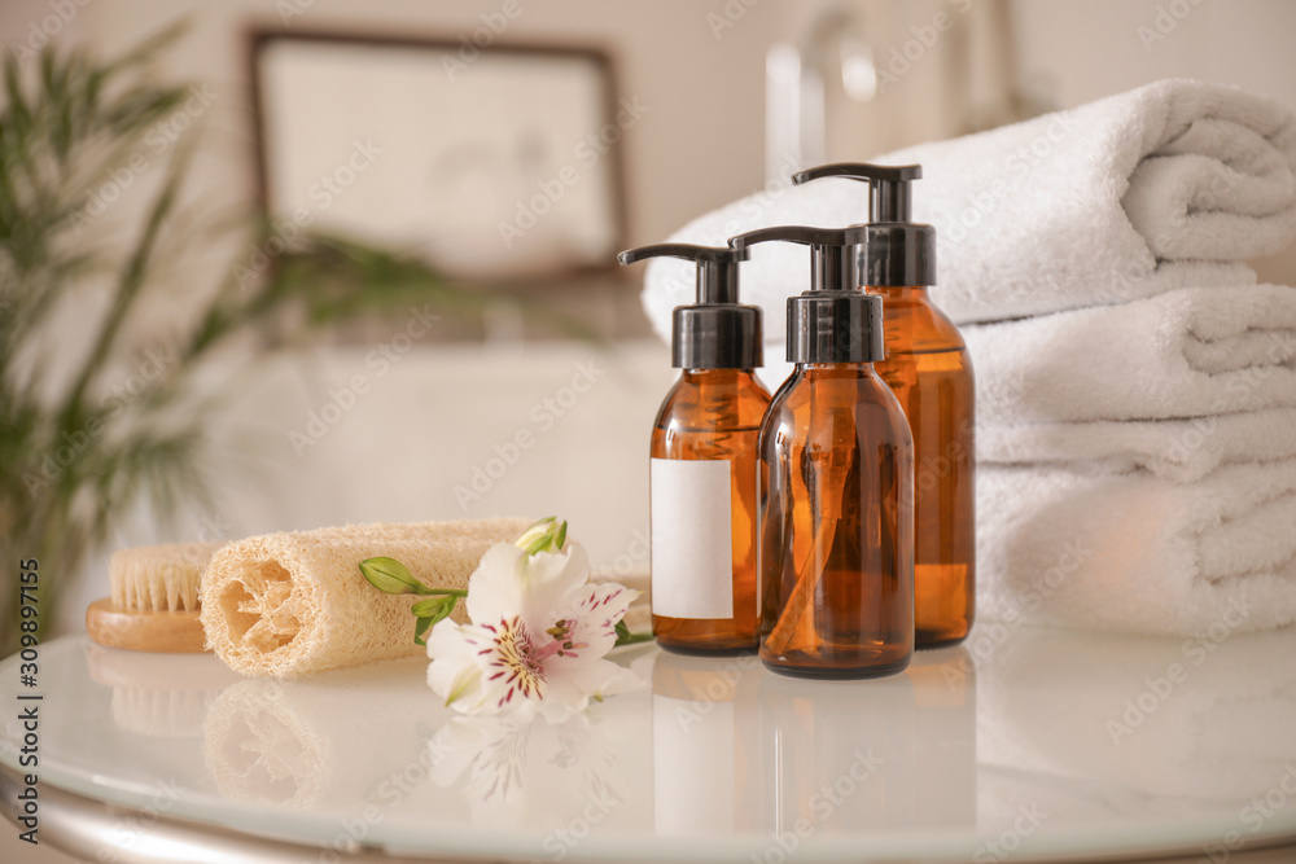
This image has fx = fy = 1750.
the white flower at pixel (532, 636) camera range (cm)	65.2
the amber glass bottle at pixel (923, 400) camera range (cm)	74.2
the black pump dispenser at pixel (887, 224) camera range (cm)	73.3
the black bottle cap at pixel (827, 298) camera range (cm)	67.0
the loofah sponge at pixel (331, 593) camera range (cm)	67.3
